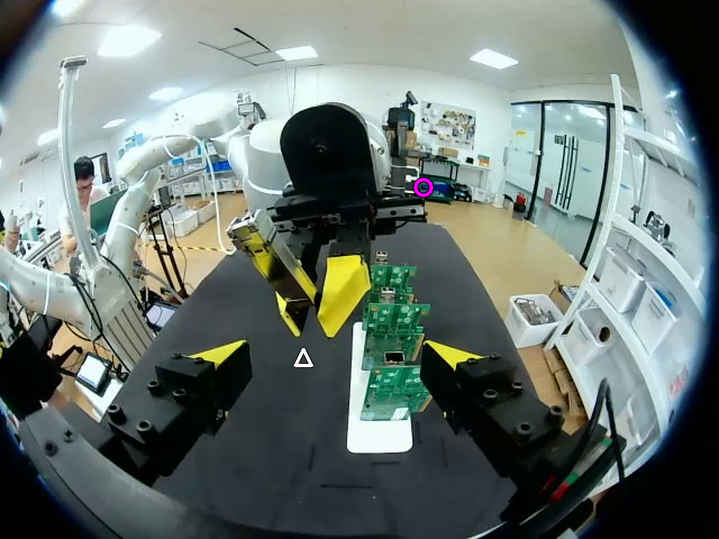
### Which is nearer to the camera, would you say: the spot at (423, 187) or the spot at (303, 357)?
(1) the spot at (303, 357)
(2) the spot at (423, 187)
(1) the spot at (303, 357)

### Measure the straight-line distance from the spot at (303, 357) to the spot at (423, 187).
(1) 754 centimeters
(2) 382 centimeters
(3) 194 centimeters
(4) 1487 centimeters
(2) 382 centimeters

